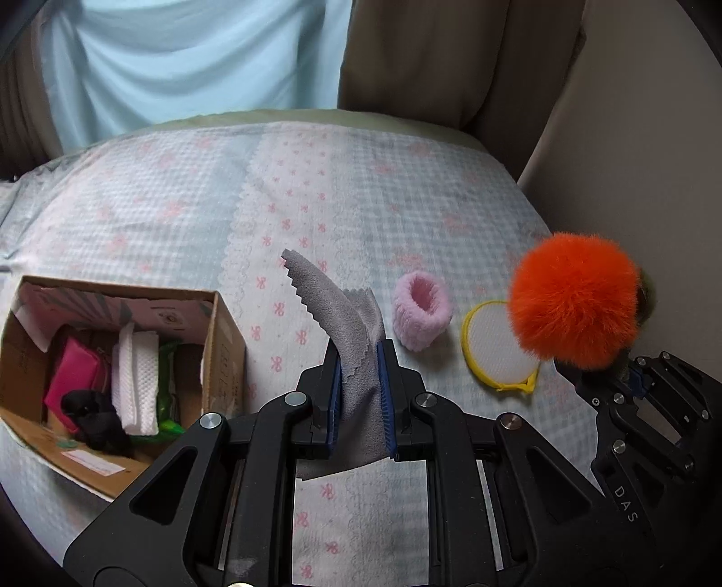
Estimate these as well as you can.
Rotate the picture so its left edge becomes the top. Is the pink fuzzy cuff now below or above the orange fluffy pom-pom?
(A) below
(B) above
B
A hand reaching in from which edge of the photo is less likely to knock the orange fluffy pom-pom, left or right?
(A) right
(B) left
B
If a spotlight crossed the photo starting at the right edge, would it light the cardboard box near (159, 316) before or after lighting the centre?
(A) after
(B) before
A
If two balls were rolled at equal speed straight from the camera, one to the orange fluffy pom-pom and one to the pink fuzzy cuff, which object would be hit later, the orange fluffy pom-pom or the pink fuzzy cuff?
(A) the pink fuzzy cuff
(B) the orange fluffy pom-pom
A
